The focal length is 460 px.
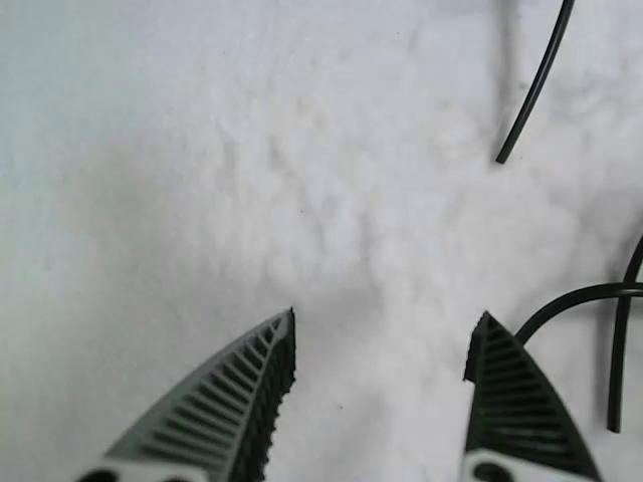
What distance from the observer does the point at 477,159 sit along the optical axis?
15.5cm

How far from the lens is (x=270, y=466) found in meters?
0.151

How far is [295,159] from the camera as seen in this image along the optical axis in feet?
0.544

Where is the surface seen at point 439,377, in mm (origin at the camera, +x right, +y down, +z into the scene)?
(41, 46, 148)

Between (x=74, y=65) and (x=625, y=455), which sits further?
(x=74, y=65)

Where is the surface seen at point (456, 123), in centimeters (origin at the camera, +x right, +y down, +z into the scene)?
(5.0, -3.9, 15.8)

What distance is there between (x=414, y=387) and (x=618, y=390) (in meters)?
0.060

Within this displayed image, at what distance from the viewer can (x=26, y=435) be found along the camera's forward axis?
0.546 ft

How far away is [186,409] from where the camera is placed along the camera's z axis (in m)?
0.085

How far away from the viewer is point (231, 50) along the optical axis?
176mm

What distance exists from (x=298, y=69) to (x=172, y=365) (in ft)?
0.382

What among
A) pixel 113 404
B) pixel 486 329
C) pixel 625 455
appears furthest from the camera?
pixel 113 404

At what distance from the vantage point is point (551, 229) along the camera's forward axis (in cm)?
14.8

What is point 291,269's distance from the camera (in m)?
0.160

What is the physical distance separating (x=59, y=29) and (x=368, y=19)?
127 mm

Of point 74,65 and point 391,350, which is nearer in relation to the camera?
point 391,350

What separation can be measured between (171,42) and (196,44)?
11 mm

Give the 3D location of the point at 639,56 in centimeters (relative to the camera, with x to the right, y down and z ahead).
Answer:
(10.9, -5.9, 15.0)

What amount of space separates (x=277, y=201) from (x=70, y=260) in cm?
8.3

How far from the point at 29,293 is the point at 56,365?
0.030 metres

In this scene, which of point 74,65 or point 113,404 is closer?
point 113,404

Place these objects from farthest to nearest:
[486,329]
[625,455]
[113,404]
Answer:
[113,404], [625,455], [486,329]

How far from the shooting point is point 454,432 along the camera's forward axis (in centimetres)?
14.5
